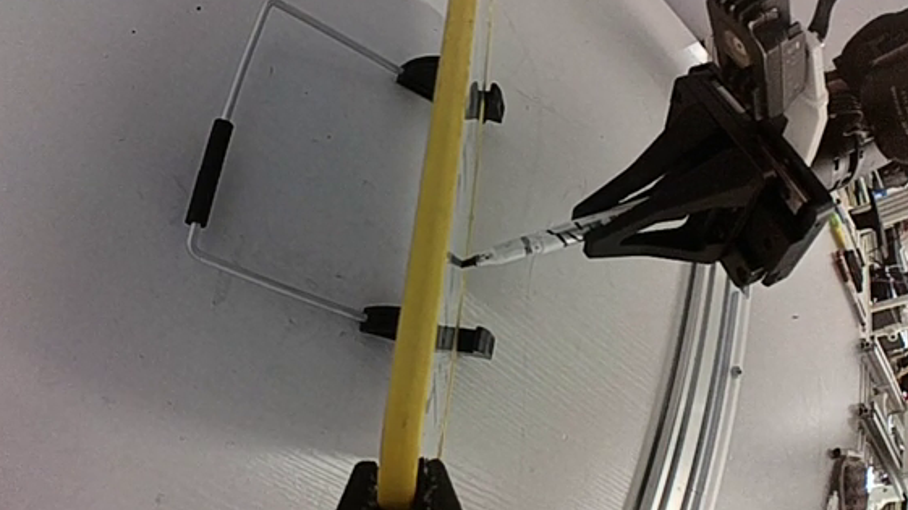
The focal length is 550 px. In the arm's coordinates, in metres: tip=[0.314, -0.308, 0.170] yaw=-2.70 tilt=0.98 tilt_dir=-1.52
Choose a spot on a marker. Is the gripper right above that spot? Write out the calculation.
Marker: at (559, 237)
Going straight down, the gripper lands at: (227, 445)
Error right in the image ≈ 0.107 m
Error up in the image ≈ 0.086 m
Image right, in the arm's axes = (cos(yaw), sin(yaw)) = (cos(-2.70), sin(-2.70)) = (-0.904, -0.427)
Image up, in the arm's axes = (-sin(yaw), cos(yaw)) = (0.427, -0.904)
Move = error right × image right + error up × image up = 0.107 × (-0.904, -0.427) + 0.086 × (0.427, -0.904) = (-0.060, -0.123) m
Target = tip + move = (0.314, -0.308) + (-0.060, -0.123) = (0.254, -0.431) m
Length of the move = √((-0.060)² + (-0.123)²) = 0.137 m
Lined up (within 0.02 m)? 0.137 ≥ 0.02, so no
